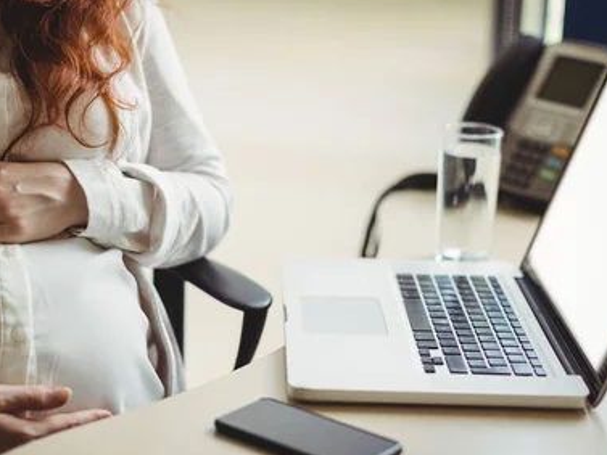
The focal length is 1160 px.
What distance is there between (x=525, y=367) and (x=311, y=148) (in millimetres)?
3143

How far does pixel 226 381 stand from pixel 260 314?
0.40m

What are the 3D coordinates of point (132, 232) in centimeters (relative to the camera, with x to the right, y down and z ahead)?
(-23, 1, 154)

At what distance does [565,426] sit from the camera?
115cm

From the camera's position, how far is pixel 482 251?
65.0 inches

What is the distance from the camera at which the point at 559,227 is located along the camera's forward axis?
4.81 ft

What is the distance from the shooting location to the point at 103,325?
1.43 metres

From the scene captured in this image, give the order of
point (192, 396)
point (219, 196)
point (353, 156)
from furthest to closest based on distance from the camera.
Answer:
point (353, 156), point (219, 196), point (192, 396)

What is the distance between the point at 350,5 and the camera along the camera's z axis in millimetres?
6445

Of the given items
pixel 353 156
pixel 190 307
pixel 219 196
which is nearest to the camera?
pixel 219 196

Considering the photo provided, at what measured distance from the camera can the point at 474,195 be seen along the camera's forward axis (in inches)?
65.1

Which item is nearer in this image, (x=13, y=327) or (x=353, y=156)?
(x=13, y=327)

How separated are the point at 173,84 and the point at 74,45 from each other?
7.0 inches

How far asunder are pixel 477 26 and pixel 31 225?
475 cm

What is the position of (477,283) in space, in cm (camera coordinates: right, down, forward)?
(22, 7, 149)

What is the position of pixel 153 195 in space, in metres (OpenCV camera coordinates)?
(-0.20, -0.04, 1.56)

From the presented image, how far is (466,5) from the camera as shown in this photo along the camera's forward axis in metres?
6.54

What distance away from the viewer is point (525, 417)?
1169 millimetres

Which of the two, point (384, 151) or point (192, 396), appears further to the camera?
point (384, 151)

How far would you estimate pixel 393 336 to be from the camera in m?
1.31

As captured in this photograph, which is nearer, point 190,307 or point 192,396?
point 192,396

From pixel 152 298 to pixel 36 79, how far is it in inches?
13.3

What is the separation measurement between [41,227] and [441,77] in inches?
154
